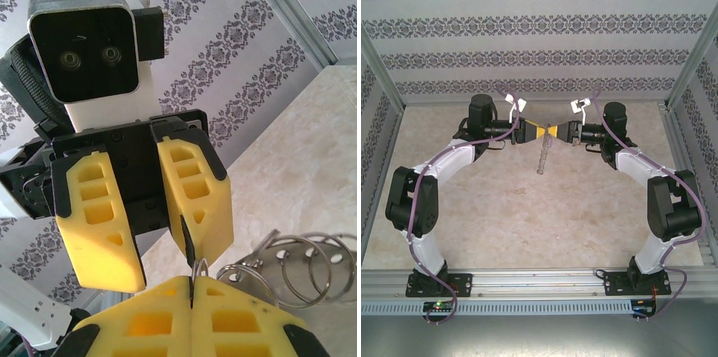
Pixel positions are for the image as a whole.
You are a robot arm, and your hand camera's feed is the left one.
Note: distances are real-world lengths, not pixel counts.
The Euclidean distance from the spot at <253, 94> to the spot at <235, 222> measures 352 mm.
The spot at <213, 115> has a depth from the camera of 743 mm.
From the spot at <196, 205> to the spot at <231, 45> it is 671 mm.
In this image, the depth of the spot at <253, 94> is roughly 737 mm.
The 3D distance between the spot at <202, 309> and the spot at <343, 128> comes to 524 mm.
